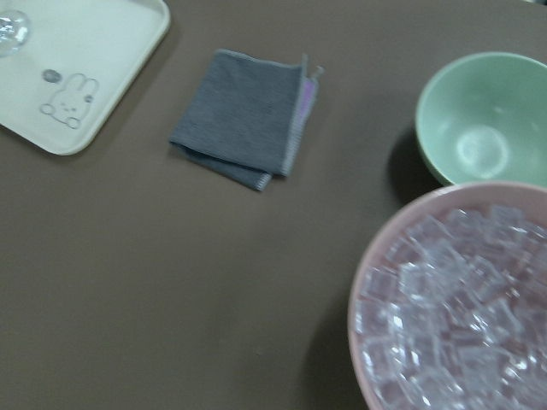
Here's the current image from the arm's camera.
distance from the spot at x=529, y=202 to the spot at x=528, y=145?
[A] 8cm
[B] 11cm
[C] 4cm
[D] 5cm
B
What's the camera depth reading for the spot at x=44, y=353?
[A] 58cm
[B] 38cm
B
Who's closer to the camera, the spot at x=528, y=145 or the spot at x=529, y=202?
[A] the spot at x=528, y=145
[B] the spot at x=529, y=202
B
Could you estimate how far the spot at x=49, y=310 is from the camera?
[A] 39cm
[B] 6cm
[C] 21cm
[D] 11cm
A
What's nearer the camera in this picture, the spot at x=77, y=286 or the spot at x=485, y=244?
[A] the spot at x=485, y=244
[B] the spot at x=77, y=286
A
need distance the spot at x=77, y=286 to the spot at x=44, y=353
[A] 7cm
[B] 15cm
A
